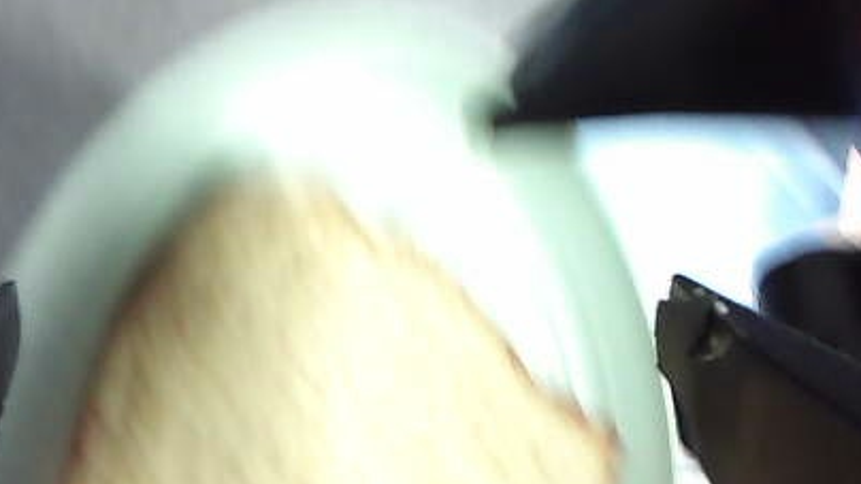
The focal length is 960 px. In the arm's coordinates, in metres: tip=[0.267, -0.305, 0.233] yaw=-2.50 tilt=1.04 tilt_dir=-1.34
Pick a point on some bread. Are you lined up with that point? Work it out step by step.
Bread: at (327, 433)
Where the gripper would land, going straight down: (208, 383)
Error right in the image: about 0.018 m
Error up in the image: about -0.007 m
Image right, in the arm's axes = (cos(yaw), sin(yaw)) = (cos(-2.50), sin(-2.50)) = (-0.801, -0.598)
Image up, in the arm's axes = (-sin(yaw), cos(yaw)) = (0.598, -0.801)
Move = error right * image right + error up * image up = 0.018 * (-0.801, -0.598) + (-0.007) * (0.598, -0.801) = (-0.019, -0.005) m
Goal = tip + move = (0.267, -0.305) + (-0.019, -0.005) = (0.248, -0.310) m
Length of the move = sqrt((-0.019)^2 + (-0.005)^2) = 0.01965 m
Lined up (within 0.02 m)? 0.01965 < 0.02, so yes
